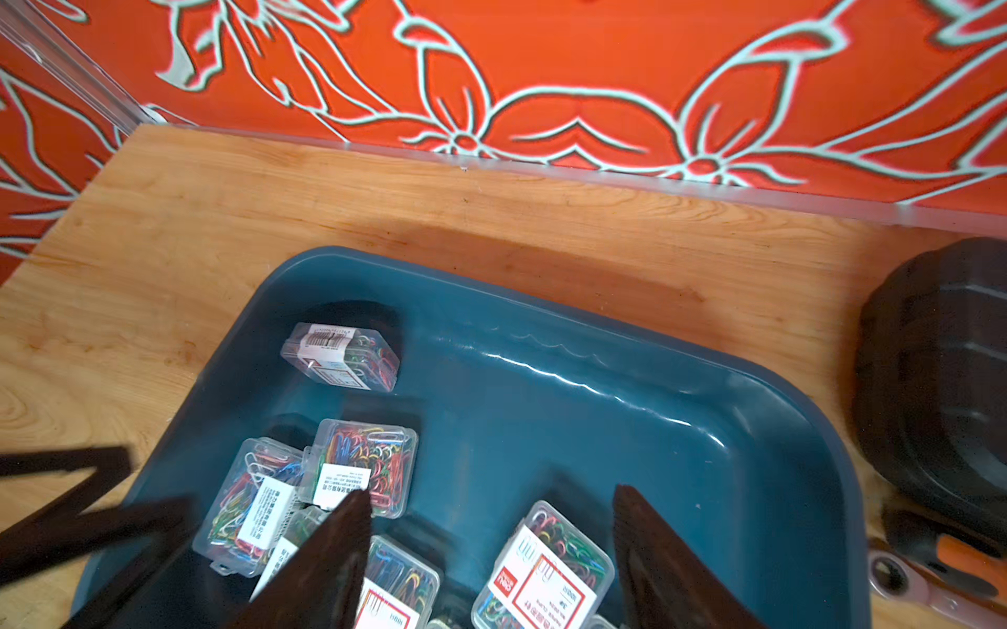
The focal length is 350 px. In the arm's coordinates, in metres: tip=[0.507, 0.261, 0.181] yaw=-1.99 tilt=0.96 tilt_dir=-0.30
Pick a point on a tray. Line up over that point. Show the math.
Tray: pixel (554, 402)
Going straight down, the gripper lands at: (531, 507)
Error right in the image ≈ 0.018 m
Error up in the image ≈ 0.061 m
Image right, in the arm's axes = (cos(yaw), sin(yaw)) = (cos(-1.99), sin(-1.99)) = (-0.407, -0.913)
Image up, in the arm's axes = (-sin(yaw), cos(yaw)) = (0.913, -0.407)
Move = error right × image right + error up × image up = 0.018 × (-0.407, -0.913) + 0.061 × (0.913, -0.407) = (0.048, -0.041) m
New position = tip + move = (0.507, 0.261) + (0.048, -0.041) = (0.555, 0.220) m
Distance to move = √(0.048² + (-0.041)²) = 0.063 m
Lined up already (within 0.02 m)? 0.063 ≥ 0.02, so no
